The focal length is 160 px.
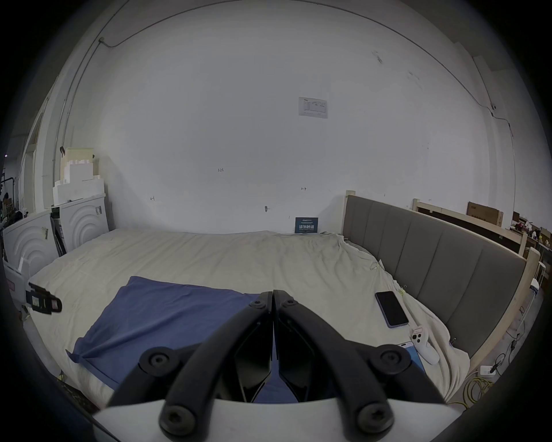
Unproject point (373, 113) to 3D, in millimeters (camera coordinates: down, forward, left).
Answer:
(-914, 1021, -821)

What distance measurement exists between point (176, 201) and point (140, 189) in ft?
1.351

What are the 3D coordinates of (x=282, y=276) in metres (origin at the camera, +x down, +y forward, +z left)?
(0.224, 0.637, -0.025)

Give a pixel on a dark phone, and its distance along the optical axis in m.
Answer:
(391,308), 0.404 m

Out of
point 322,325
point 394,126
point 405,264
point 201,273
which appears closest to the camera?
point 322,325

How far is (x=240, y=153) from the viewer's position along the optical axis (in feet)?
3.565

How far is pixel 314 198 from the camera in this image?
1.194m

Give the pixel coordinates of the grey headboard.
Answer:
[433,263]

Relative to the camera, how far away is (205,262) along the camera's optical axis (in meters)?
0.719

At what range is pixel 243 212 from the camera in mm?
1192

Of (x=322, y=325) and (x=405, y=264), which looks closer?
(x=322, y=325)

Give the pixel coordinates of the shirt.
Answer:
(167,317)

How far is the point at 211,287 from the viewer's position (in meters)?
0.542

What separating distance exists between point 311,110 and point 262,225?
37.71 inches

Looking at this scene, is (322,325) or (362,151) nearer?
(322,325)

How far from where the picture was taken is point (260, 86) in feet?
3.120

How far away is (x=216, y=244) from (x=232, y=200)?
1.207 ft

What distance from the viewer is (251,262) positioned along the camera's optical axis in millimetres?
747

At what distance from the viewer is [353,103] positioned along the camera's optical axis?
100.3 centimetres

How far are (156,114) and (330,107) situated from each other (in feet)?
4.690
